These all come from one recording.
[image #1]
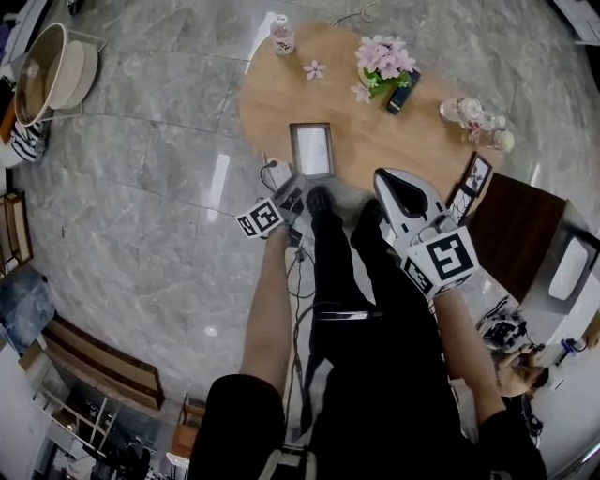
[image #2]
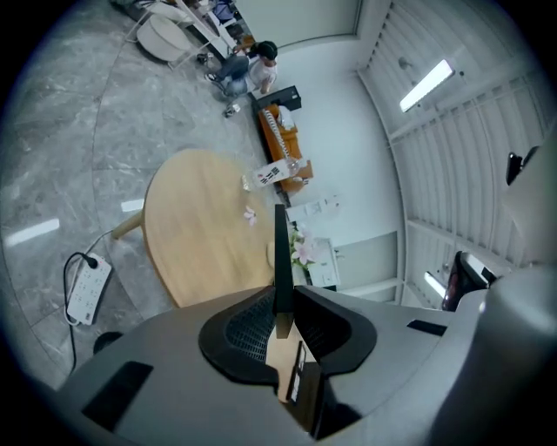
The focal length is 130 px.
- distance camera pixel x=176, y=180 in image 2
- The z-distance from the camera to pixel x=176, y=180 in image 2 is 0.20 m.
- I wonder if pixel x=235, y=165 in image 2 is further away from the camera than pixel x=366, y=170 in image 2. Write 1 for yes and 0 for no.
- 0
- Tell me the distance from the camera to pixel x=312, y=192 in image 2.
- From the lens, pixel x=312, y=192 in image 2 is about 2.93 m away.
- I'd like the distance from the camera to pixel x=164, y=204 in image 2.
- Relative to the camera, pixel x=164, y=204 in image 2 sits at a depth of 0.17 m.
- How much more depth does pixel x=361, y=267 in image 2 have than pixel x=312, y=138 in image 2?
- Pixel x=361, y=267 in image 2 is more remote from the camera than pixel x=312, y=138 in image 2 by 0.57 m.
